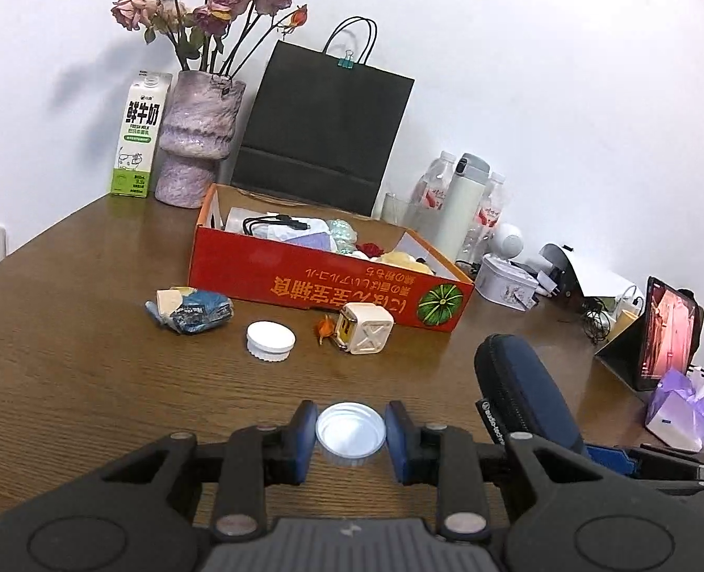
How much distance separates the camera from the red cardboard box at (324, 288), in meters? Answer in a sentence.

In camera coordinates, the red cardboard box at (324, 288) has a depth of 0.407 m.

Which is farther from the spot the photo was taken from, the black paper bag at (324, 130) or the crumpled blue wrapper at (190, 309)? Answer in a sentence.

Between the black paper bag at (324, 130) and the crumpled blue wrapper at (190, 309), the one lying at greater depth is the black paper bag.

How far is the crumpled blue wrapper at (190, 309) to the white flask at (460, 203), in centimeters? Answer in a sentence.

The distance separating the crumpled blue wrapper at (190, 309) and the white flask at (460, 203) is roughly 52.0 cm.

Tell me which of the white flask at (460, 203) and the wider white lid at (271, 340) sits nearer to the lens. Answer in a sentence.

Between the white flask at (460, 203) and the wider white lid at (271, 340), the one more in the foreground is the wider white lid.

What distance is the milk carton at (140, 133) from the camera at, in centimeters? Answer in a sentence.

The estimated depth of the milk carton at (140, 133) from the camera is 57.2 cm.

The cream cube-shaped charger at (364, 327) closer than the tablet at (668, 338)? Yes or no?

Yes.

